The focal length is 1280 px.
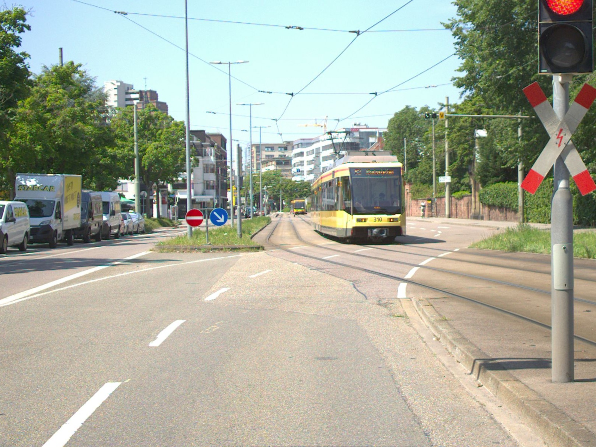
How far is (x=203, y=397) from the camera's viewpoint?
9.94 m

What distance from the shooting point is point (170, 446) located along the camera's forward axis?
800 cm

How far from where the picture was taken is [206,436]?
326 inches

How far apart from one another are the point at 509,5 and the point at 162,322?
1587 inches

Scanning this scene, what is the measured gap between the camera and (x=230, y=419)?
29.2 ft

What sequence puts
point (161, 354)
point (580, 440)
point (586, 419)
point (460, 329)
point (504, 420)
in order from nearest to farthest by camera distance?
point (580, 440), point (586, 419), point (504, 420), point (161, 354), point (460, 329)

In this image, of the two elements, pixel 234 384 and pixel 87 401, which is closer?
pixel 87 401

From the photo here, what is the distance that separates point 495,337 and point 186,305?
22.2 feet

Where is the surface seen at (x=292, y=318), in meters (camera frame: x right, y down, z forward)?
(-0.07, 1.20, 16.32)

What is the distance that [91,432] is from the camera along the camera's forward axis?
27.7 feet

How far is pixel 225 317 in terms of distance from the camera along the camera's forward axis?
16.6 metres

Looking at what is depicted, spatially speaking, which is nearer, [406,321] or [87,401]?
[87,401]

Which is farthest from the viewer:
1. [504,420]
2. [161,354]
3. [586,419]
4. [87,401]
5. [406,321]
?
[406,321]

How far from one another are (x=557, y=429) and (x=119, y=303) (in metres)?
12.5

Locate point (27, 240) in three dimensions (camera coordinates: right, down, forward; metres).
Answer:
(-10.09, 0.61, 47.83)

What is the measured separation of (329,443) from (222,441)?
0.68 metres

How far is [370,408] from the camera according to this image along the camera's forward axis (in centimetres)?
928

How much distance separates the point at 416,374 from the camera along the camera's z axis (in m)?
11.0

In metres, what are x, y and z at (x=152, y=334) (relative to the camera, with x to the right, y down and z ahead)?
(-1.68, 1.27, 14.78)

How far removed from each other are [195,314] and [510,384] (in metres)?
8.15

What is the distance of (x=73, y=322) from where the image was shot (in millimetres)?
16399

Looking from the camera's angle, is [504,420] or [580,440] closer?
[580,440]

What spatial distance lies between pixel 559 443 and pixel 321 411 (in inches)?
79.1
